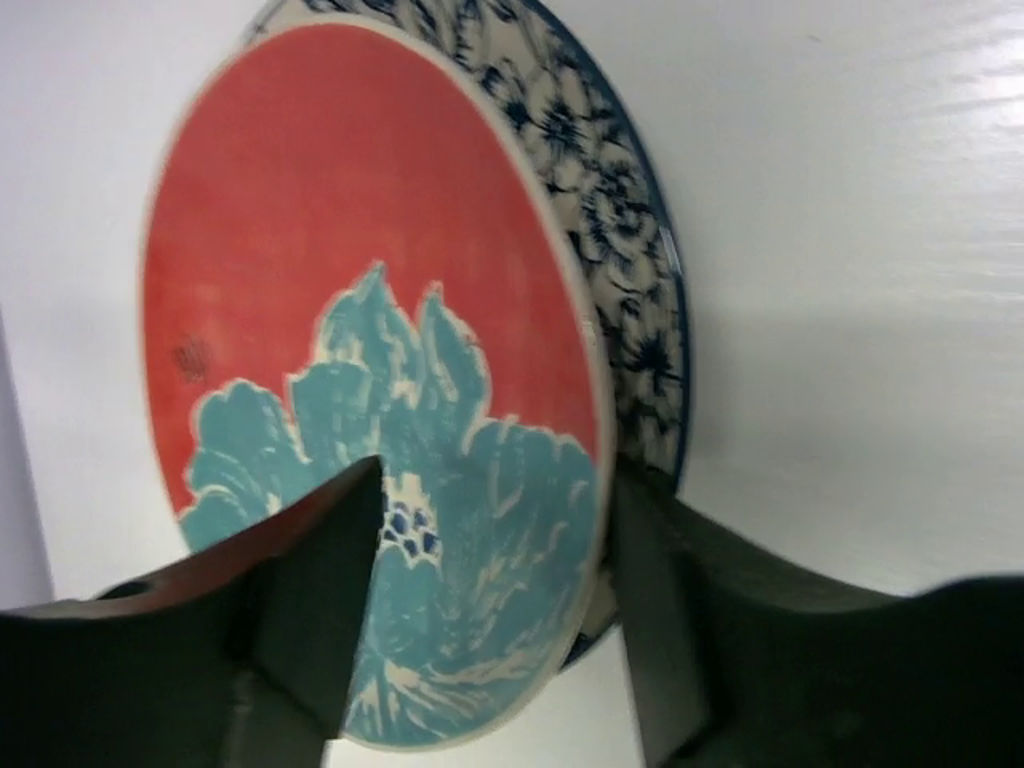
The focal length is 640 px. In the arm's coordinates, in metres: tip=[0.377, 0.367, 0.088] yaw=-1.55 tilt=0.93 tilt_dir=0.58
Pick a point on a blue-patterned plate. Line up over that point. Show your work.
Blue-patterned plate: pixel (632, 240)
Spot straight below the gripper: (495, 469)
Gap right in the picture ~ 0.035 m
Gap up in the picture ~ 0.050 m
Picture right, in the arm's axes = (cos(yaw), sin(yaw)) = (cos(-1.55), sin(-1.55)) = (0.021, -1.000)
Picture up, in the arm's axes = (-sin(yaw), cos(yaw)) = (1.000, 0.021)
Move = gap right * picture right + gap up * picture up = 0.035 * (0.021, -1.000) + 0.050 * (1.000, 0.021) = (0.051, -0.034) m
Goal = tip + move = (0.377, 0.367) + (0.051, -0.034) = (0.428, 0.333) m
Length of the move = sqrt(0.051**2 + (-0.034)**2) = 0.061 m
Lined up to begin with (within 0.02 m)? 0.061 >= 0.02, so no
